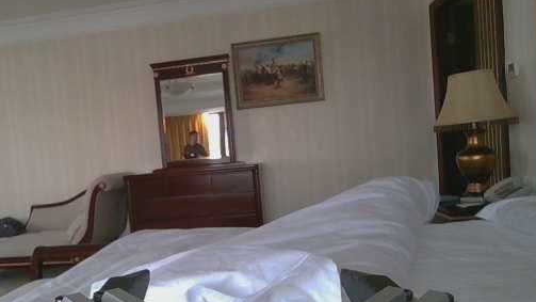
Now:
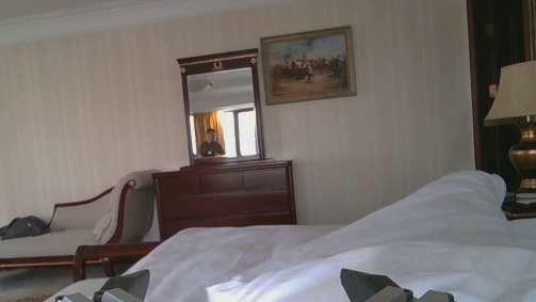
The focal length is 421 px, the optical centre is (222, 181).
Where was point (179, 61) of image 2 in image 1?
[152, 66]
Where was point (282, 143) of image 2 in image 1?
[252, 147]
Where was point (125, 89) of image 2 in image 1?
[100, 92]
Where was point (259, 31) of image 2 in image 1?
[230, 37]
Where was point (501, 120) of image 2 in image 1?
[449, 126]
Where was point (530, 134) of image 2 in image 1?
[474, 141]
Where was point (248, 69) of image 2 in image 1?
[220, 74]
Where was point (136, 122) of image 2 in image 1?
[111, 125]
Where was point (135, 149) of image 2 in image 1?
[110, 152]
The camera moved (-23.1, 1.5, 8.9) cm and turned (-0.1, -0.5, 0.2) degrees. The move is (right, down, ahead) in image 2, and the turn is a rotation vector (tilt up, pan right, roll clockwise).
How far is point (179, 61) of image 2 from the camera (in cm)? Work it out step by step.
Same point in image 1: (152, 66)
Lens distortion: small
With the camera's turn undone = (152, 66) rotated by (0.1, 0.5, -0.2) degrees = (155, 66)
Parallax in x = 155 - 179 = -24 px
Pixels from centre = 155 - 222 = -67 px
Depth = (focal length * move right - pixels from centre * move ahead) / parallax = (421 * (-23.1) - (-67) * 8.9) / (-24) = (-9725.1 - (-596.3)) / (-24) = -9128.8 / (-24) = 380.4 cm
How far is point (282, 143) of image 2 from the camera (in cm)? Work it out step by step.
Same point in image 1: (252, 147)
Lens distortion: small
With the camera's turn undone = (252, 147) rotated by (0.1, 0.5, -0.2) degrees = (256, 146)
Parallax in x = 256 - 282 = -26 px
Pixels from centre = 256 - 222 = 34 px
Depth = (focal length * move right - pixels from centre * move ahead) / parallax = (421 * (-23.1) - 34 * 8.9) / (-26) = (-9725.1 - 302.6) / (-26) = -10027.7 / (-26) = 385.7 cm
